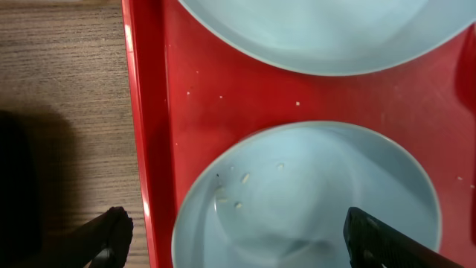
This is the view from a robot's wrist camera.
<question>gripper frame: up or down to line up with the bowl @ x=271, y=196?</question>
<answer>down</answer>
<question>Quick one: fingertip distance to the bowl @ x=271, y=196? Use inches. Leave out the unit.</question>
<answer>2.3</answer>
